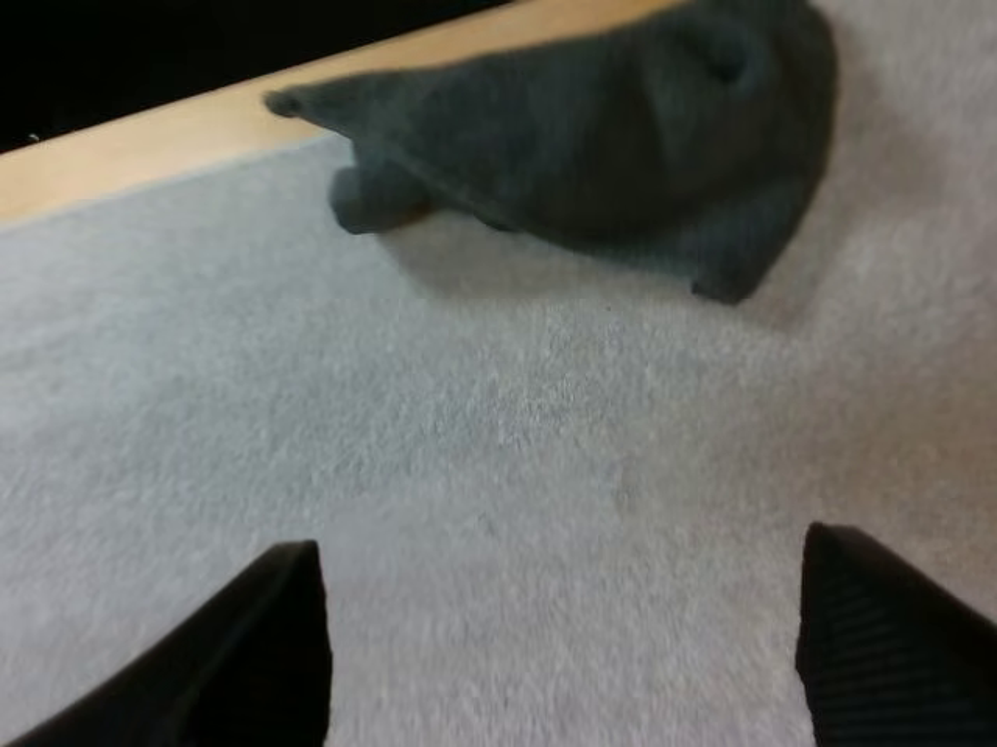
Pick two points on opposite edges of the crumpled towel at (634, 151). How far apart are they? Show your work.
Actual size ~ 24.5 cm
Endpoints: (352, 151), (829, 151)
Size in the image = 829 - 352 = 477 px
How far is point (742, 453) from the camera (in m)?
0.42
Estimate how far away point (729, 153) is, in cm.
44.3
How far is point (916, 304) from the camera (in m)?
0.43
